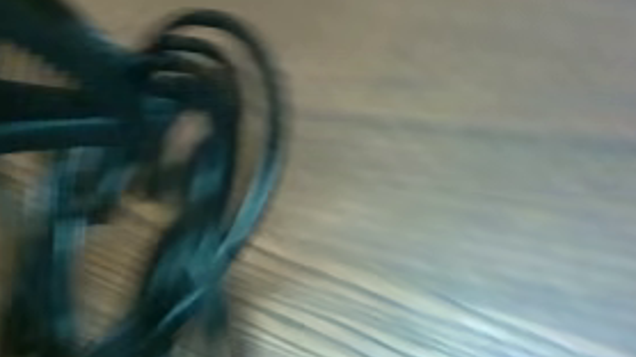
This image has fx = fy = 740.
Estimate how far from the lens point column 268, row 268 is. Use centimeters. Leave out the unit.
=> 43.2
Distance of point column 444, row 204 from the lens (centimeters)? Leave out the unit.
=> 43.6
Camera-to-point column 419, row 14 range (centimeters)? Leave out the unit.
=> 49.5
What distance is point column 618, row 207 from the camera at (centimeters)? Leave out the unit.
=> 42.4
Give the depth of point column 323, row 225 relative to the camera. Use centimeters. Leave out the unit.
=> 43.9
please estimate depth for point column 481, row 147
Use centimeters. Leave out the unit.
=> 44.9
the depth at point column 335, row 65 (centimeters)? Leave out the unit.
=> 48.7
